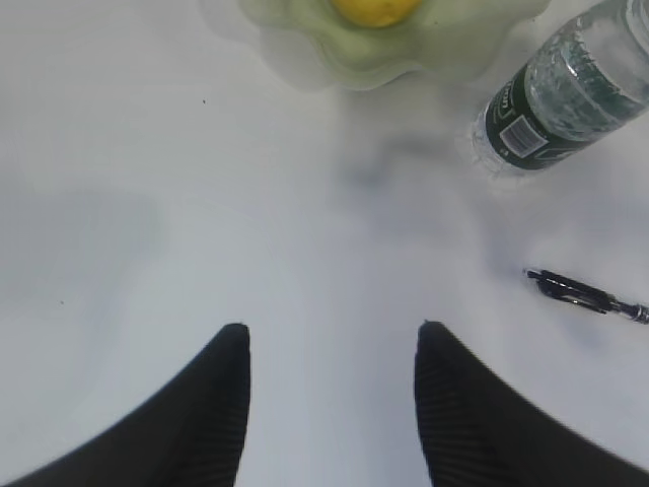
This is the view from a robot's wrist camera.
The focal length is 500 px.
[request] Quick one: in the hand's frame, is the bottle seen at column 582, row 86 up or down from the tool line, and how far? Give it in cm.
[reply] 4.9 centimeters up
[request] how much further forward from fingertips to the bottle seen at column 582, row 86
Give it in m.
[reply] 0.147 meters
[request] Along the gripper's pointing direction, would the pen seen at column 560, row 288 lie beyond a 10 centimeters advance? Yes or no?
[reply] yes
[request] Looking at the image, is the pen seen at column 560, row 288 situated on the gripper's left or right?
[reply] right
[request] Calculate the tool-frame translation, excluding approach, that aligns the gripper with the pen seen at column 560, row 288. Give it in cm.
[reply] 15.3 centimeters right; 8.6 centimeters down
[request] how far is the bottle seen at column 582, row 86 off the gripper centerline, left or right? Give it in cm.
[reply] 12.0 centimeters right
